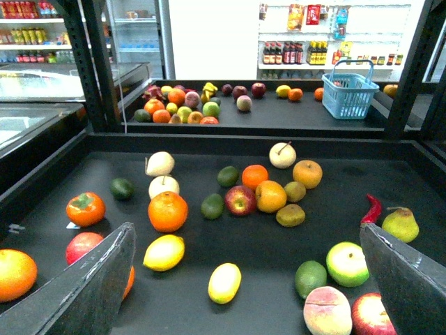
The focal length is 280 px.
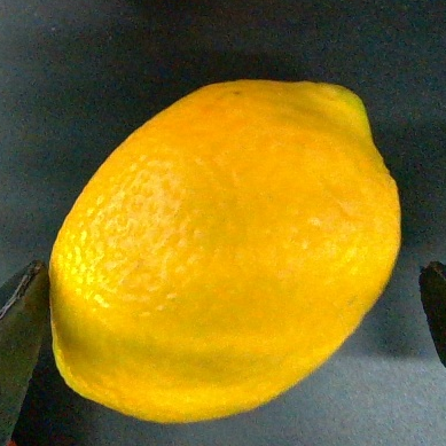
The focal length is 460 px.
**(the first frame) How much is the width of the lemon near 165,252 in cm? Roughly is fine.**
8 cm wide.

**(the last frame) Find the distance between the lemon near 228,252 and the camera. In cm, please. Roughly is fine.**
Roughly 8 cm from the viewpoint.

